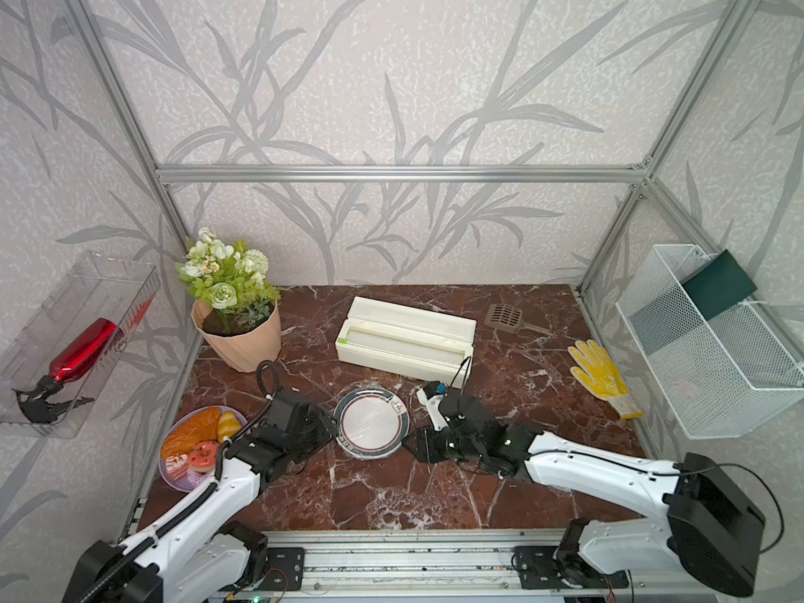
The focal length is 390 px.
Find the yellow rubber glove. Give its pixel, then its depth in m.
(595, 375), 1.017 m
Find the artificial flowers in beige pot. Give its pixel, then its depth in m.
(235, 309), 0.928 m
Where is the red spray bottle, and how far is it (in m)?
(40, 402), 0.598 m
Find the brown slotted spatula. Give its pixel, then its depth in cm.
(506, 317), 112.7 cm
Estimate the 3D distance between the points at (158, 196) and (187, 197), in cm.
6.9
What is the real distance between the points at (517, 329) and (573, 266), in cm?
30.4
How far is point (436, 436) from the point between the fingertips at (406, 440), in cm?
10.4
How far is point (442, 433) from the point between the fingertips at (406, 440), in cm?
11.8
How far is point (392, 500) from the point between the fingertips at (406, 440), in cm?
13.6
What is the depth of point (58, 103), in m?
0.701
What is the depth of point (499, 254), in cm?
118.7
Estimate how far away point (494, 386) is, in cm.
101.4
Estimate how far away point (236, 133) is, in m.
0.906
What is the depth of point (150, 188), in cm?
96.6
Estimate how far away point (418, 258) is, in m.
1.200
